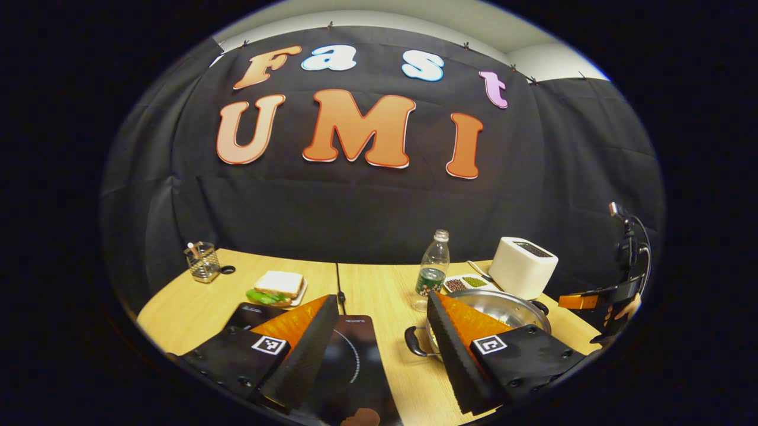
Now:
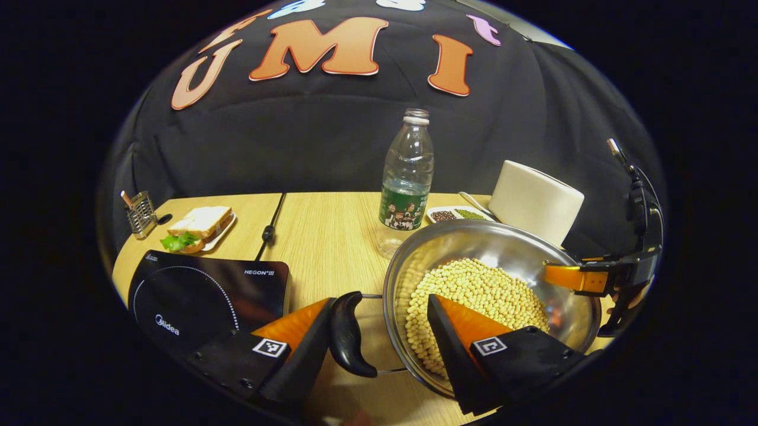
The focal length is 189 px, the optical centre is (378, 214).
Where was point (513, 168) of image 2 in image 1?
[506, 244]
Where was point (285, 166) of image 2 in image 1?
[334, 239]
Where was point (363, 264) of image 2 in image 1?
[405, 316]
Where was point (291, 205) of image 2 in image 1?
[345, 274]
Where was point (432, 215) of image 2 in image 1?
[447, 283]
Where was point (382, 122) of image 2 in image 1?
[411, 209]
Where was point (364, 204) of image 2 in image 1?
[398, 275]
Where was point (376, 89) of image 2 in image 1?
[406, 179]
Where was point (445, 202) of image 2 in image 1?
[456, 271]
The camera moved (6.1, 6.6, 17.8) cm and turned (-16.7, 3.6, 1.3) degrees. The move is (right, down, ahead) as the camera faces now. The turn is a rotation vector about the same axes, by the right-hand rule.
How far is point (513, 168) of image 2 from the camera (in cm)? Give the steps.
Match in image 1: (506, 244)
Lens distortion: too large to triangulate
Depth by eye ≈ 34.1 cm
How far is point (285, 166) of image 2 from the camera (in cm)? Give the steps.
Match in image 1: (334, 239)
Lens distortion: too large to triangulate
Depth by eye ≈ 46.5 cm
